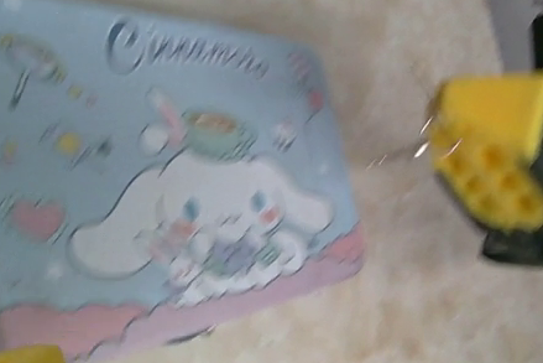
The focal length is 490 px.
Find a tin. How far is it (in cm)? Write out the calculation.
Position in the image: (144, 167)
Edge pixels: (113, 6), (172, 342)
Size in pixels = √((172 - 113)² + (342 - 6)²) = 341 px
Actual size ≈ 13.1 cm
Depth = focal length × actual size / size in pixels = 490 × 13.1 / 341 = 18.8 cm
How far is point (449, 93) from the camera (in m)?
0.180
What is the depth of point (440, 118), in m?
0.181
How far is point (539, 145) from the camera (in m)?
0.168
